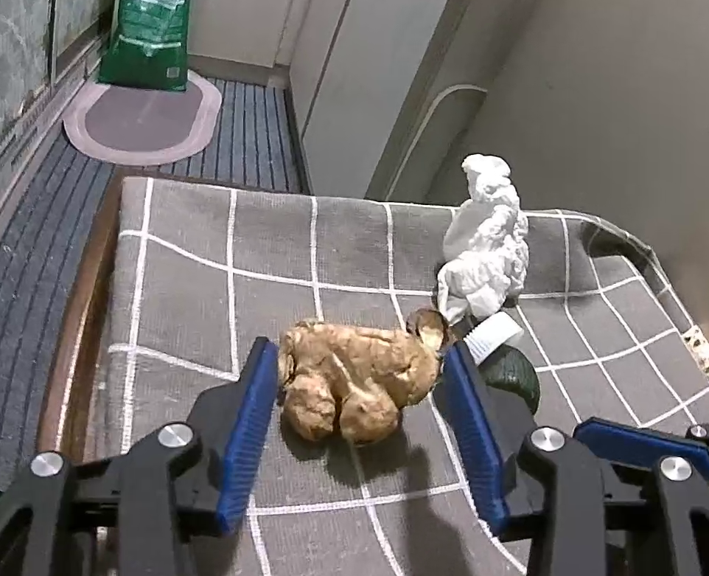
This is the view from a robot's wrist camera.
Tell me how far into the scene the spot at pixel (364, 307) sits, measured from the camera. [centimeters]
17.1 cm.
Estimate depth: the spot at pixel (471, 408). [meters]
0.094 m.
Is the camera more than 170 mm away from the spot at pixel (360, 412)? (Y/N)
N.
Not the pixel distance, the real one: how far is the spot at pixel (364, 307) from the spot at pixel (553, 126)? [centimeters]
31.1 cm.
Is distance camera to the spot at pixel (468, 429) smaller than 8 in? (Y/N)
Y.
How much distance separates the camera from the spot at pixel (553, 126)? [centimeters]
37.2 cm.
